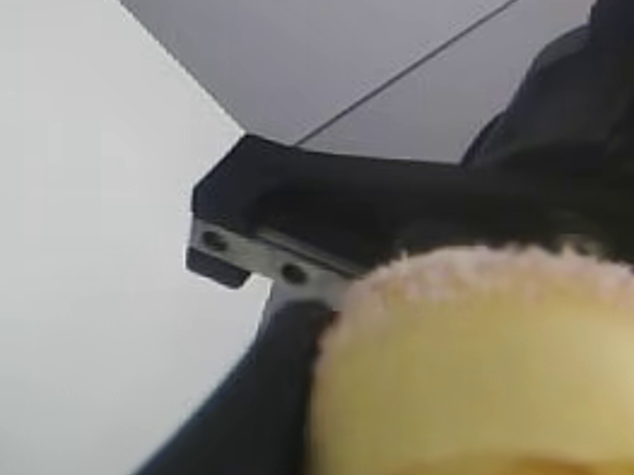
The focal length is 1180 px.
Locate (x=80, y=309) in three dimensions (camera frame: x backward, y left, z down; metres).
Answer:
(-0.564, 0.104, 0.031)

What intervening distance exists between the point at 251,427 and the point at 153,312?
51.1 cm

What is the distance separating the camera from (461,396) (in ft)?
0.282

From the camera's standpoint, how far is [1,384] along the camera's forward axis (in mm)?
510

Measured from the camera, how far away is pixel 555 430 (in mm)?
83

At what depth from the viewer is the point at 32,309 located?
542 millimetres

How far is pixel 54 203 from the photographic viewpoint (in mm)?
586

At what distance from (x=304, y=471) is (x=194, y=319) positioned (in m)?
0.528

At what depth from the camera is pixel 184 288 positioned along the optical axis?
2.067 feet

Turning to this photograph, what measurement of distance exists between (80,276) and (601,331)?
1.650 feet

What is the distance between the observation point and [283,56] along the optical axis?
92.5 cm

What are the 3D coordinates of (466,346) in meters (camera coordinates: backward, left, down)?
(-0.088, -0.011, 0.008)

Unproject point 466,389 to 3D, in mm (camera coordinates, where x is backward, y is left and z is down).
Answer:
(-86, -11, 11)

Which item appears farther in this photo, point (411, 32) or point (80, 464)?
point (411, 32)

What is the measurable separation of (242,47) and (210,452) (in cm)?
84.6

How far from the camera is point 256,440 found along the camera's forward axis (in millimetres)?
95

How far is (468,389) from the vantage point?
3.38 inches

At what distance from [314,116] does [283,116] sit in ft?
0.083

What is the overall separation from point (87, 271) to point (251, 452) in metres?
0.497
